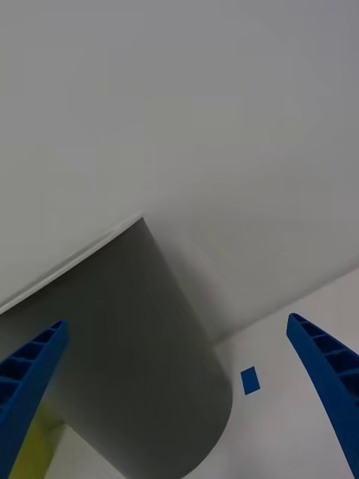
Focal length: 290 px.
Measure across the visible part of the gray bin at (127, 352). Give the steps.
Actual size ≈ 15.8 cm
Edge pixels: (61, 416), (198, 323)
Size in pixels = √((198 - 61)² + (416 - 323)²) = 166 px
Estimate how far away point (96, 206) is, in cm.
40.4
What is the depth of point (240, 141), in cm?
38.0
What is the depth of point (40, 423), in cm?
47.2
